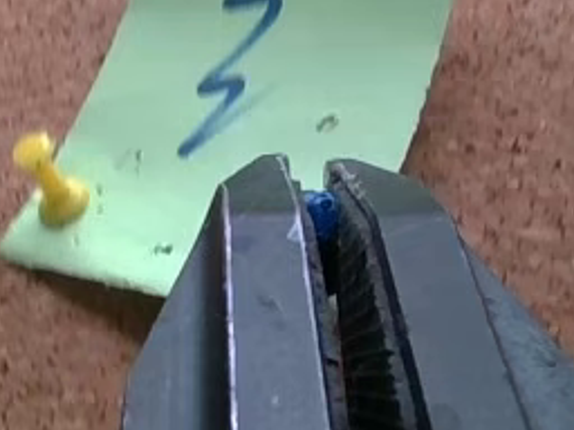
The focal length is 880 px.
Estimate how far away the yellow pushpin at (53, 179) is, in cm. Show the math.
True span ≈ 1.4 cm
Opposite edges: (32, 133), (73, 223)
Apparent span = √((73 - 32)² + (223 - 133)²) = 99 px
Depth = focal length × true span / apparent span = 880 × 1.4 / 99 = 12.4 cm
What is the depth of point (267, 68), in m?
0.130
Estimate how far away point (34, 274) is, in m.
0.121
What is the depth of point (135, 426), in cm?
6.5
